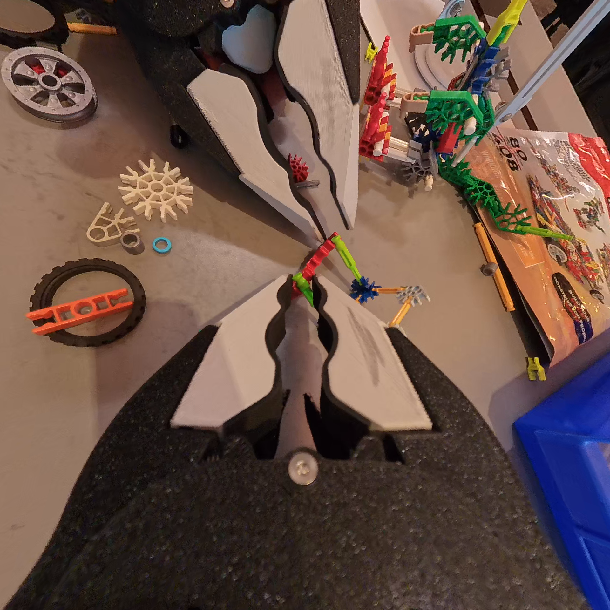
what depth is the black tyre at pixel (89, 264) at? The range from the camera to the black tyre at pixel (89, 264) is 128 millimetres.
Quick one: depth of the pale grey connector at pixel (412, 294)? The distance from the camera to the pale grey connector at pixel (412, 294) comes out to 148 millimetres.
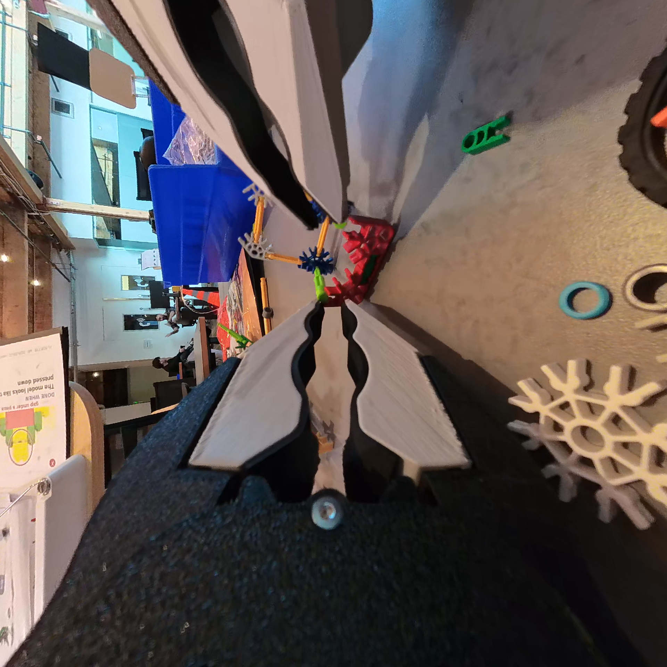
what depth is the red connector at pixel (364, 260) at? The range from the camera to the red connector at pixel (364, 260) is 135 millimetres.
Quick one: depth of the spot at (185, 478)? The distance from the camera to the spot at (185, 478) comes out to 60 millimetres.
